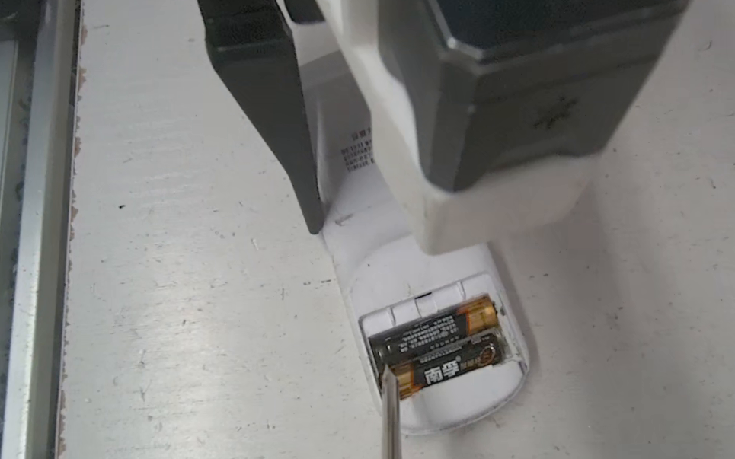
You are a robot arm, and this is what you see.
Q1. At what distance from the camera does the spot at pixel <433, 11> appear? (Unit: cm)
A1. Close to 6.1 cm.

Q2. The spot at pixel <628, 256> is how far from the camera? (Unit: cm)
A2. Somewhere near 20.3 cm.

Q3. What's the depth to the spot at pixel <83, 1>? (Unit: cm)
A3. 25.6 cm or so.

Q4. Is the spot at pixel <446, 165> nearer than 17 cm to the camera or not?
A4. yes

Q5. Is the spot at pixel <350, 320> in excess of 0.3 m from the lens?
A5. no

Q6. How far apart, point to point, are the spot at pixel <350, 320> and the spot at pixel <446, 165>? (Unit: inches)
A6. Looks like 4.6 in.

